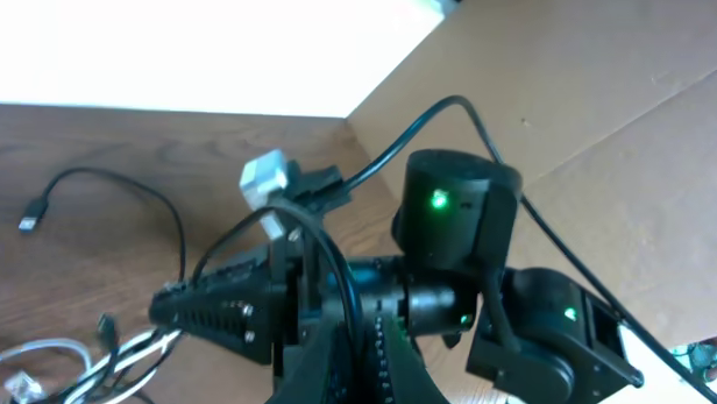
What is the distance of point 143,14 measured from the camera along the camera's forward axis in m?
0.46

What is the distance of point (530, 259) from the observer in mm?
832

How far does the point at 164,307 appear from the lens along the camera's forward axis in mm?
225

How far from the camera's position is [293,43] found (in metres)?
0.66

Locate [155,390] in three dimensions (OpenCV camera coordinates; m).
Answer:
(-0.219, 0.203, 0.402)

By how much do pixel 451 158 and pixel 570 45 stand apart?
66.9cm

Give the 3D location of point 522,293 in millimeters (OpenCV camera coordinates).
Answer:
(100, 56, 230)

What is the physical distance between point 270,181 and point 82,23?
0.40 meters

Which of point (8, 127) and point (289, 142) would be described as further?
point (289, 142)

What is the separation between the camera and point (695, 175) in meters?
0.66

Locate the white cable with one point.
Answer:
[86, 352]

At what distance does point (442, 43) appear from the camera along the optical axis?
2.835ft

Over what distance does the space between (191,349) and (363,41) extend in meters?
0.63

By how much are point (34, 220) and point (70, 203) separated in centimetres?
4.4

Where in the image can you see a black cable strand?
(349,291)

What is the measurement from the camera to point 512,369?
0.675 feet

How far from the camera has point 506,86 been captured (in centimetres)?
80.2

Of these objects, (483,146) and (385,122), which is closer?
(483,146)

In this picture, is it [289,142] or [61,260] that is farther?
[289,142]
